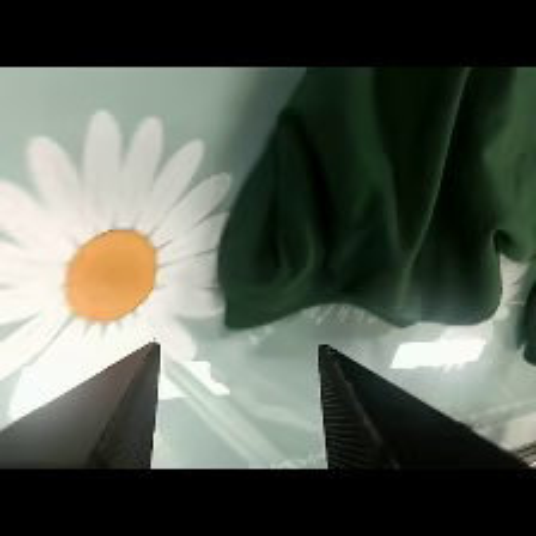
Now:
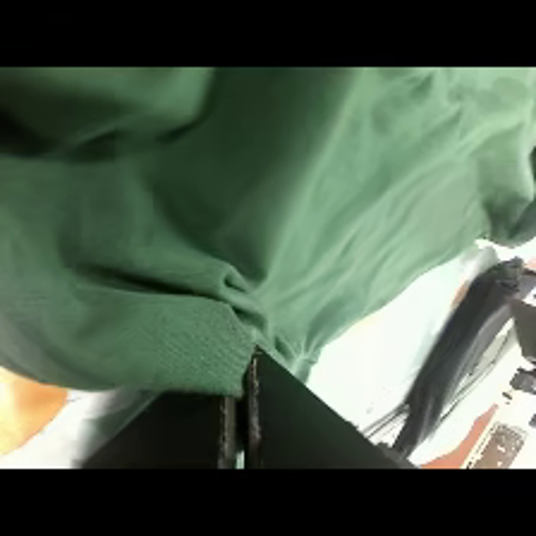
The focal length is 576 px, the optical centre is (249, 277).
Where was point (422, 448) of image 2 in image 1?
out of view
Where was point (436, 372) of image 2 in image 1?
out of view
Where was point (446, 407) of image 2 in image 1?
out of view
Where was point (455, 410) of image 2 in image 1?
out of view
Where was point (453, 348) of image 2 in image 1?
out of view
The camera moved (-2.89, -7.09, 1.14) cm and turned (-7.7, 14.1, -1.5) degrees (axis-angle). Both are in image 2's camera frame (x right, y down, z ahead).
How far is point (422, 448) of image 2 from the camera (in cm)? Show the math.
Same point in image 1: out of view, so can't triangulate
Depth by eye ~ 91.3 cm
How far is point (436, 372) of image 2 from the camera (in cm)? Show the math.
Same point in image 1: out of view, so can't triangulate
Depth by eye ~ 84.3 cm
